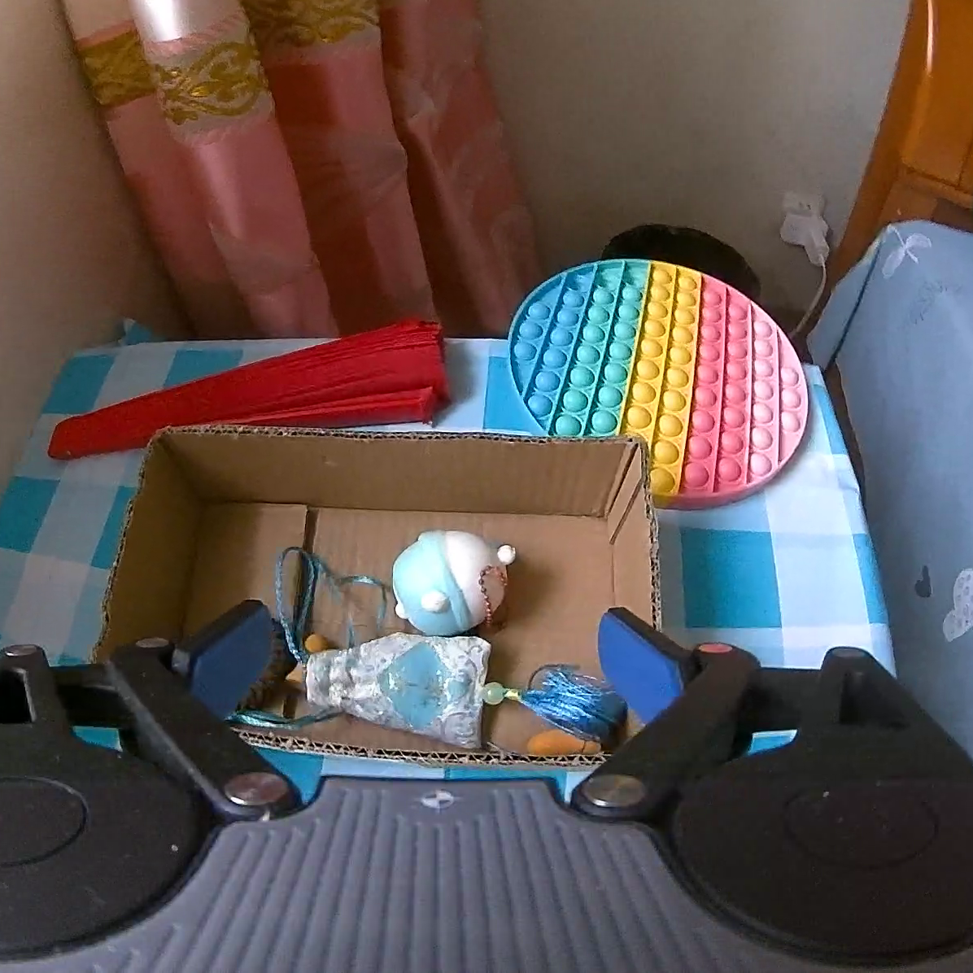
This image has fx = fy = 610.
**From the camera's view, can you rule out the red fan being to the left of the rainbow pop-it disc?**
no

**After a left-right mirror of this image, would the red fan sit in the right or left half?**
right

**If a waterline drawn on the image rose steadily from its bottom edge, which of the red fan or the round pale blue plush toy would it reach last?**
the red fan

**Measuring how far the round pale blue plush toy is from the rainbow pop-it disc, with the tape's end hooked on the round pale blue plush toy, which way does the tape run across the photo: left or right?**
right

